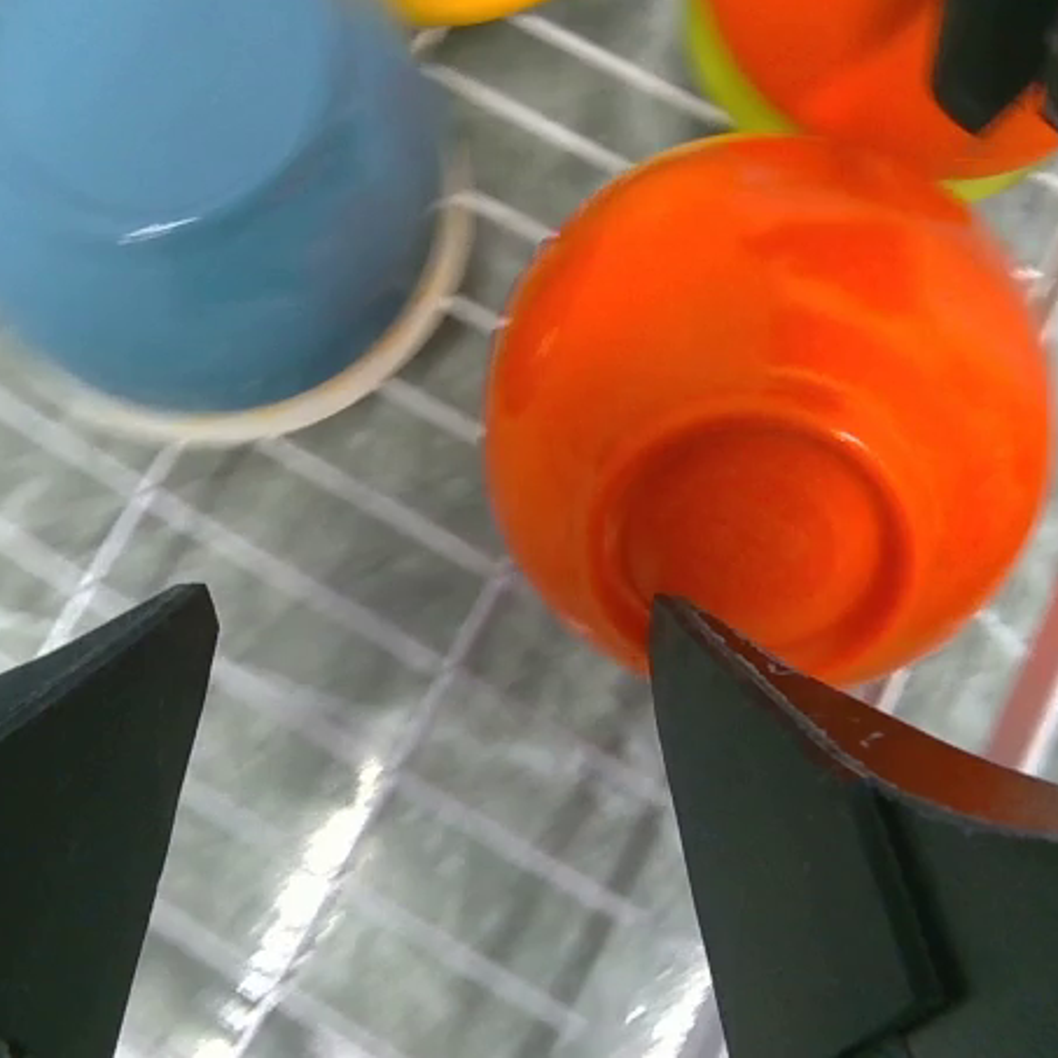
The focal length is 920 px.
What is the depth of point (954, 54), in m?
0.135
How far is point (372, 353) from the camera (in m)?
0.211
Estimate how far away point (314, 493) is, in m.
0.264
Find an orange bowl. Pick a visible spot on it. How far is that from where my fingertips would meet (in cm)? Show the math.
Where the fingertips would meet: pixel (427, 612), depth ~ 14.9 cm
Orange bowl: pixel (771, 409), depth ~ 14.3 cm
Ahead = object depth - fingertip depth = 14.3 - 14.9 = -0.6 cm
Right of the fingertips ~ 5.4 cm
Down from the fingertips ~ -3.2 cm
Straight-line distance = sqrt(ahead**2 + right**2 + down**2) = sqrt((-0.6)**2 + 5.4**2 + (-3.2)**2) = 6.3 cm
